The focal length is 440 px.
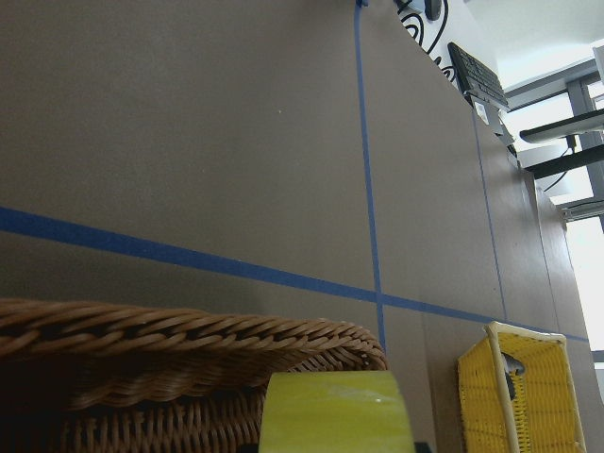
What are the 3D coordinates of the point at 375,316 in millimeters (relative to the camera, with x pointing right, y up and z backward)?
(66, -80, -395)

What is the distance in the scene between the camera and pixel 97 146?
22.4 centimetres

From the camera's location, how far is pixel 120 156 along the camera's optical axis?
0.23 m

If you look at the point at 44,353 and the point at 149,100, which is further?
the point at 149,100

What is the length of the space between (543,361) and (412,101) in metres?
0.42

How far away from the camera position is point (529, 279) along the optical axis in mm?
878

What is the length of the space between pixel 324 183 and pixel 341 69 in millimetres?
144

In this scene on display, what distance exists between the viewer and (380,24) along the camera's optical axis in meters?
0.56

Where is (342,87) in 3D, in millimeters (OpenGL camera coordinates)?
(40, 142, -441)

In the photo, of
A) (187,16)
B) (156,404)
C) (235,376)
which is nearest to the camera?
(156,404)

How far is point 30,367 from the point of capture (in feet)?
0.47

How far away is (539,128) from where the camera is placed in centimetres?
95.6

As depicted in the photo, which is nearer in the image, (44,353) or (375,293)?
(44,353)

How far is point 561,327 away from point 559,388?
0.46 meters

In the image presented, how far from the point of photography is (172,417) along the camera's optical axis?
0.21 metres

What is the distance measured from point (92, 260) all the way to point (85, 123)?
0.07 metres

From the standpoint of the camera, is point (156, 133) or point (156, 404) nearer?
point (156, 404)

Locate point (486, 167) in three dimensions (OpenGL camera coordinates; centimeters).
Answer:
(34.0, 11.2, -80.8)

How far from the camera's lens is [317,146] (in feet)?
1.25

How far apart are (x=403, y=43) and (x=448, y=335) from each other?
39.2 centimetres

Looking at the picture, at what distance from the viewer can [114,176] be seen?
0.746ft

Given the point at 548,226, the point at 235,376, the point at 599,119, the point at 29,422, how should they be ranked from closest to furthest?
1. the point at 29,422
2. the point at 235,376
3. the point at 599,119
4. the point at 548,226

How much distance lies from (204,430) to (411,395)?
253mm
